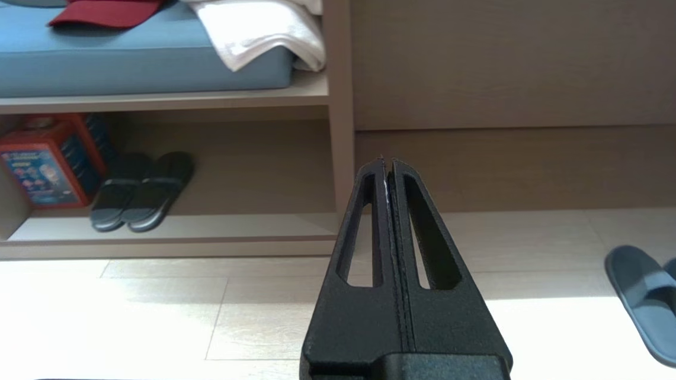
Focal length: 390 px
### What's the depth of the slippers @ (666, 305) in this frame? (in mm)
approximately 761 mm

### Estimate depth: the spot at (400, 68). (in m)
approximately 1.166 m

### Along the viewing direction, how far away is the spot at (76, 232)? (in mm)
approximately 938 mm

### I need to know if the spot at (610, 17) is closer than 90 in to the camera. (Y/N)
Y

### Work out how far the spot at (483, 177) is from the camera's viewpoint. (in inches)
approximately 43.8 in

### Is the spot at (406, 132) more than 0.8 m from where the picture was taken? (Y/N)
Y

